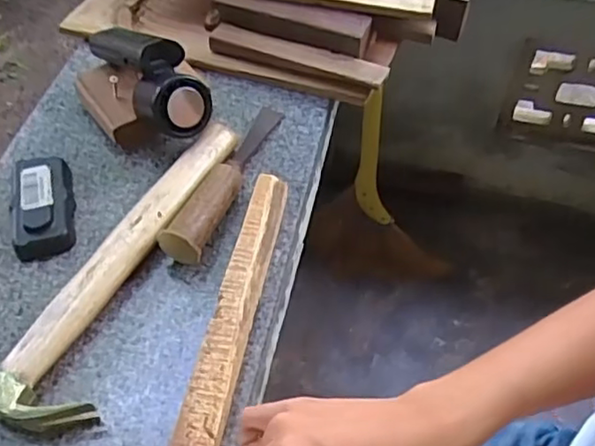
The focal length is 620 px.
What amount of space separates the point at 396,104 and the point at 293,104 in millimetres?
618

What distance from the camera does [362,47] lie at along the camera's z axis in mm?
670

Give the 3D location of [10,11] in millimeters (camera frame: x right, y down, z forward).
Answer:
(-1126, -835, 2498)

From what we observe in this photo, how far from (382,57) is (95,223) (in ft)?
1.205

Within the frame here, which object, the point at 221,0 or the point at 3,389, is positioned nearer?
the point at 3,389

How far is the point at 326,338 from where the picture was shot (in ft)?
3.847

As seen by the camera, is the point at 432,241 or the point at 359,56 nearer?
the point at 359,56

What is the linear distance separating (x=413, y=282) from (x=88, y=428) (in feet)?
2.859

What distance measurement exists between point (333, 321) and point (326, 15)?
650 mm

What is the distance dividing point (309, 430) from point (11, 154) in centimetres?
45.6

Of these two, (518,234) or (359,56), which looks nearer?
(359,56)

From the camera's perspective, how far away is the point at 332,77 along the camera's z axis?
2.178 ft

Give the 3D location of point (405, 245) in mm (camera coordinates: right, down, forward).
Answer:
(217, 46, 1234)

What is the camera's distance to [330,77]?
0.664m

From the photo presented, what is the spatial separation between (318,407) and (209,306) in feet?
0.665

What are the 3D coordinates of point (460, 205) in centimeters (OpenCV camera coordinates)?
(35.9, -3.9, 135.5)

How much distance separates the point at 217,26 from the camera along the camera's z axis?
0.699m

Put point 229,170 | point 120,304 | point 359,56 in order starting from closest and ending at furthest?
point 120,304 < point 229,170 < point 359,56

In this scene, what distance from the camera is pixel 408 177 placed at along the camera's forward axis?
54.22 inches

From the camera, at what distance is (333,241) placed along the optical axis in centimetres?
119.4

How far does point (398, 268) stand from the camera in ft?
4.044

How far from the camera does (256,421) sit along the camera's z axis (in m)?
0.368

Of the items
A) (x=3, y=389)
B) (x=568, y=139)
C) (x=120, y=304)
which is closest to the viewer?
(x=3, y=389)
